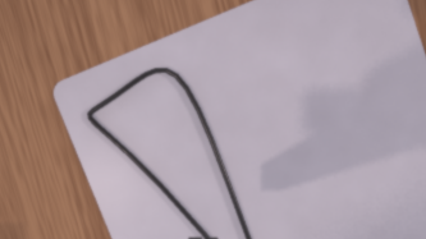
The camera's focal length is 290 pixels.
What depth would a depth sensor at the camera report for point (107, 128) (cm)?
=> 17.7 centimeters
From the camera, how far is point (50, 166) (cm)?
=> 17.9 centimeters
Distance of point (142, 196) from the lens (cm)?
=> 17.7 centimeters
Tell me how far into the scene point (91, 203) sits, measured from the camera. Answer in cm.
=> 17.8 centimeters
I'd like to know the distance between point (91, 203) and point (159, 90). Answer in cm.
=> 8.5 centimeters
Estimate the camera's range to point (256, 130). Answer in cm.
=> 17.8 centimeters
